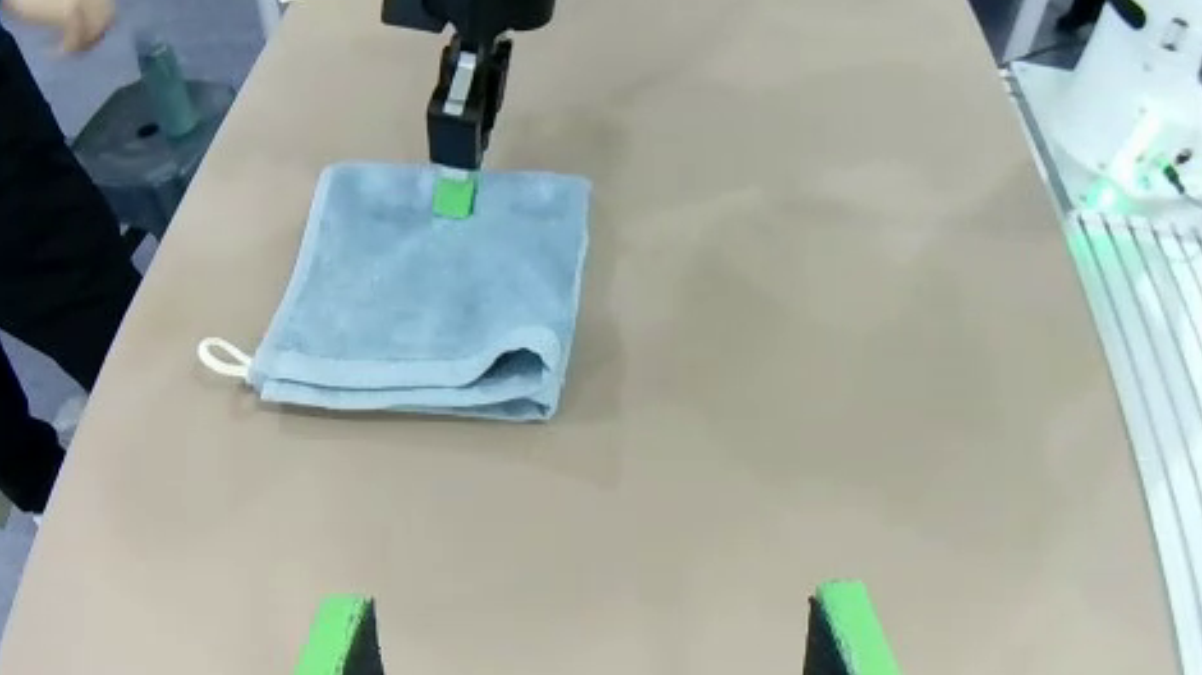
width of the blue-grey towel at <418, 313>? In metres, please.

0.168 m

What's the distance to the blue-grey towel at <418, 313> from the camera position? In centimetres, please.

51.3 cm

